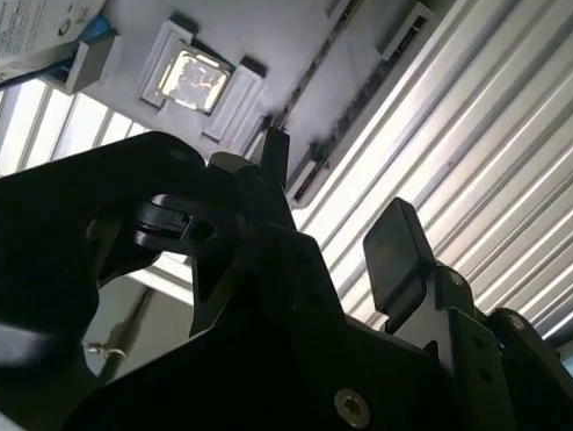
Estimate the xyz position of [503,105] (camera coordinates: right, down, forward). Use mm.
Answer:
(143, -73, 290)

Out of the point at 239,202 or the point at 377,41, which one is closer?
the point at 239,202

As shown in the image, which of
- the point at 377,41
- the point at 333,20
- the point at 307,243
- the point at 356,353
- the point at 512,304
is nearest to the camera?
the point at 356,353

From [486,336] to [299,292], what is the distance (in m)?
0.042

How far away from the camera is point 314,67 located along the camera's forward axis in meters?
0.278

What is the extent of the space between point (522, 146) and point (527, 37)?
7.3 cm

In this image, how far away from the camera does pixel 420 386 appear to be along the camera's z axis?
8.0 centimetres

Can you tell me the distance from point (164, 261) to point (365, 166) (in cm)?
17.7

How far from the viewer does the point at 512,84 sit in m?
0.283

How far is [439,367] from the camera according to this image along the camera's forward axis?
0.086 meters

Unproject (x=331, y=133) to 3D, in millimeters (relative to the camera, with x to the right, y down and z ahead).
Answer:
(30, -54, 299)

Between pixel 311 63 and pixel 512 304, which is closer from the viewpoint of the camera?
pixel 311 63

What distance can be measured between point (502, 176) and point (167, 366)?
0.306 m

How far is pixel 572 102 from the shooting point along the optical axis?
285 millimetres

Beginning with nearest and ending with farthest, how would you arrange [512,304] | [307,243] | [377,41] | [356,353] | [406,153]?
1. [356,353]
2. [307,243]
3. [377,41]
4. [406,153]
5. [512,304]

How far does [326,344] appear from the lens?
72 millimetres

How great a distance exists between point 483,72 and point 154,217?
10.05 inches

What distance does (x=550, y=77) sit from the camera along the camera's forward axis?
0.278m

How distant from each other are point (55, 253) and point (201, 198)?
0.033 m

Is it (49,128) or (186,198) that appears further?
(49,128)

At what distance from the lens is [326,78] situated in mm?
281

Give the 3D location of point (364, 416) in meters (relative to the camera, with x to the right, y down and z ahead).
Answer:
(0.011, 0.028, 0.063)

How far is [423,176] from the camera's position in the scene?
321 mm
